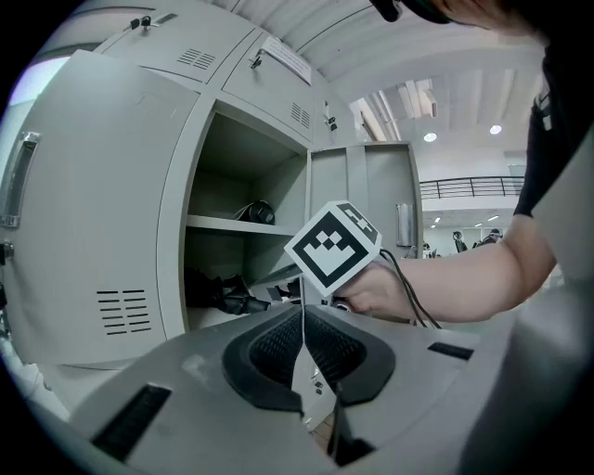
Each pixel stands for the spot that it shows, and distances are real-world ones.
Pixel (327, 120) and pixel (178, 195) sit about 0.50 metres from each other.
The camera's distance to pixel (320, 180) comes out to 0.33 metres.
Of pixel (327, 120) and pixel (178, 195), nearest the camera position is pixel (178, 195).
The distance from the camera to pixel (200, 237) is 0.50 metres.
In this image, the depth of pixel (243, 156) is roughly 0.38 metres.
